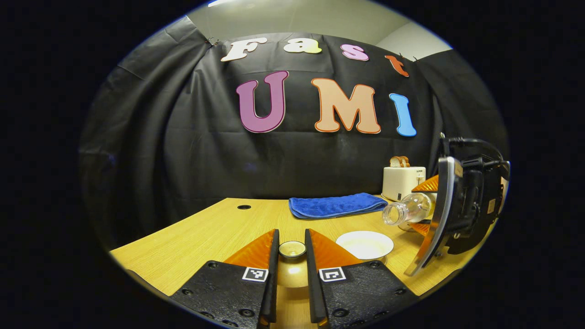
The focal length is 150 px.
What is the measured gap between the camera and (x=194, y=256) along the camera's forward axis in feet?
0.527

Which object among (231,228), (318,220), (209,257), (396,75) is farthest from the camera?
(396,75)

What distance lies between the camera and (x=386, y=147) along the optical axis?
0.599 meters

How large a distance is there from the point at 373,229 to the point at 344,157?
398 millimetres

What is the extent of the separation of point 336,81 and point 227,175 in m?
0.745

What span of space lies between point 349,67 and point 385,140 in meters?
0.504

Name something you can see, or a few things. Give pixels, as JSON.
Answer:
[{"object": "lid", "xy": [292, 250]}]

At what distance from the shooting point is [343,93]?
59.2 cm

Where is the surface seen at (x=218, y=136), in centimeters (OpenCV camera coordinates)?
(-32.8, -15.4, 58.4)

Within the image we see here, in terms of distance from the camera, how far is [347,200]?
0.502 meters

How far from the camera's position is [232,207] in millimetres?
499

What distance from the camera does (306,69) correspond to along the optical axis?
1.969ft

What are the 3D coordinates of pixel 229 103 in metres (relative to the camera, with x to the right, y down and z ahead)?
(-0.290, -0.336, 0.583)

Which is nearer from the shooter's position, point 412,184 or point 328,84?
point 412,184

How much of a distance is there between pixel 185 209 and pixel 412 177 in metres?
0.925

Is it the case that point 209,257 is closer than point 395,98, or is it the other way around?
point 209,257

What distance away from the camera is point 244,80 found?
587 mm

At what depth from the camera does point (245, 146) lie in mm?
627
